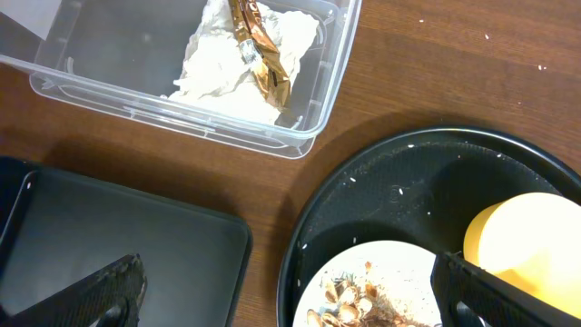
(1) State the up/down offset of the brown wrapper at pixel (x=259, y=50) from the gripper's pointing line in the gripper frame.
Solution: up by 0.045 meters
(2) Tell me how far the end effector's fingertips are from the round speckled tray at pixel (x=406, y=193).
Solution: 0.256 meters
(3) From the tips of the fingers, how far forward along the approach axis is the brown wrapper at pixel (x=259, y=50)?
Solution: 0.246 meters
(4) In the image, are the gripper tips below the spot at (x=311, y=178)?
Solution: yes
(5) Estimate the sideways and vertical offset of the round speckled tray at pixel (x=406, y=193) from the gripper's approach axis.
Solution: right by 0.125 meters, down by 0.097 meters
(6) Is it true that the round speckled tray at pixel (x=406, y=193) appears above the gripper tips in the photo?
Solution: yes
